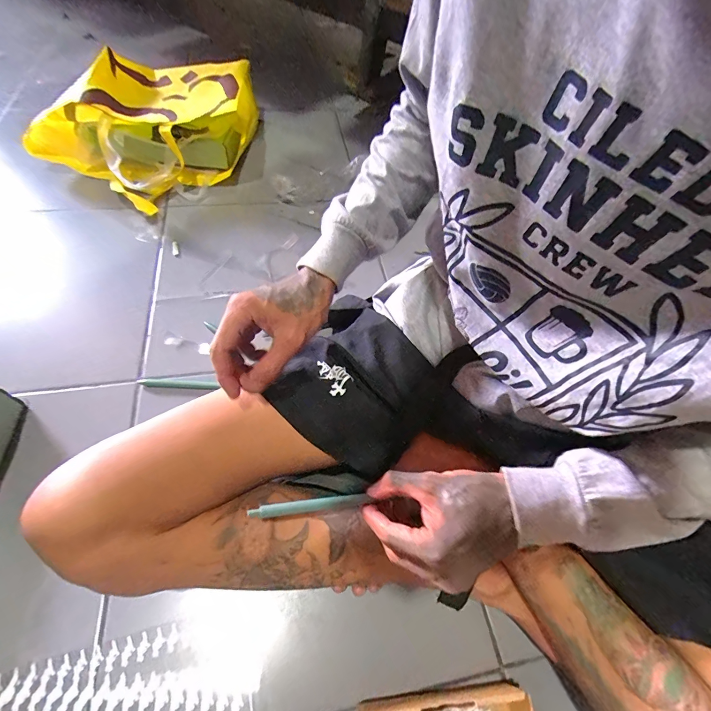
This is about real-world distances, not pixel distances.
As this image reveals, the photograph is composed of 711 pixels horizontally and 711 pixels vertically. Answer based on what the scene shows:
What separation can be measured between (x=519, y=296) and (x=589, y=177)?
10.7 centimetres

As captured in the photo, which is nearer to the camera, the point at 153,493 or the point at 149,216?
the point at 153,493

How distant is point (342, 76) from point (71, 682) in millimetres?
1262

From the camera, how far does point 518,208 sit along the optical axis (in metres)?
0.240

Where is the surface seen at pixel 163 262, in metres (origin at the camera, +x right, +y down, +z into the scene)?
(-0.336, -0.162, 0.636)

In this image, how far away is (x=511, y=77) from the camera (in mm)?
200

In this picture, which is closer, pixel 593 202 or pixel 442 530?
pixel 593 202

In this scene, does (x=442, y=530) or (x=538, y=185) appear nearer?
(x=538, y=185)

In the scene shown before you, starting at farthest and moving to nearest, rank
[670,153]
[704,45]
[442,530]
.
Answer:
1. [442,530]
2. [670,153]
3. [704,45]

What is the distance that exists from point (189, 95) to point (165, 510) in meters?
0.860

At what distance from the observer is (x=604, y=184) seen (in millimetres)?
192

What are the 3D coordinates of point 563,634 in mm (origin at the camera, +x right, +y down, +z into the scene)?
(185, 248, 321)

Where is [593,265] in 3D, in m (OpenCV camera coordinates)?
(0.149, -0.056, 0.226)

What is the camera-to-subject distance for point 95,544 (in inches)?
11.60

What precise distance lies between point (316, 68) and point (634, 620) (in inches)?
46.21

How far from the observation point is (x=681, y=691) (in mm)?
268

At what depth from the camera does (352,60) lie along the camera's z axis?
974 millimetres

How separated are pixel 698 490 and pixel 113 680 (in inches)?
21.35

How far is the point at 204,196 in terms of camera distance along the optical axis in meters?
0.757

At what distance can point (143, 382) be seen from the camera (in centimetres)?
51.4

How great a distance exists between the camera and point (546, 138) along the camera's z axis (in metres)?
0.203

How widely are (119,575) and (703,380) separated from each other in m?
0.440

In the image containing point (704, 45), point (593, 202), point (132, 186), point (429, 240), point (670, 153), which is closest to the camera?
point (704, 45)
